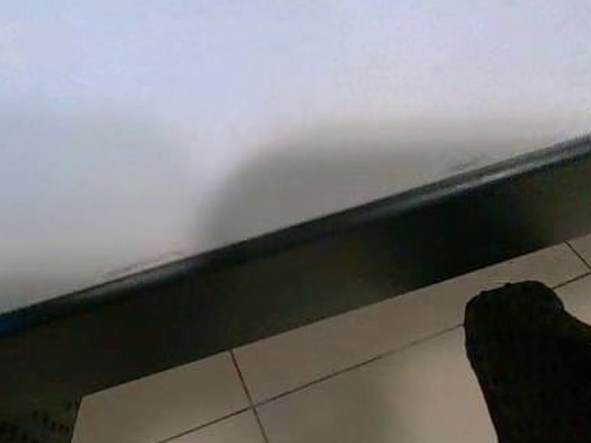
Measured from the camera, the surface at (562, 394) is 72 millimeters away.
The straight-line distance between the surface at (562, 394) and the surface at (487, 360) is 18 millimeters.
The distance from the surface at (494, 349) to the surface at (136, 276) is 62 millimeters.
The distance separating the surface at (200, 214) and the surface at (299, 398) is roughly 793 millimeters.
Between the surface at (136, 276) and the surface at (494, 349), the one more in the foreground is the surface at (136, 276).
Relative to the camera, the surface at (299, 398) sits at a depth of 798 millimeters.
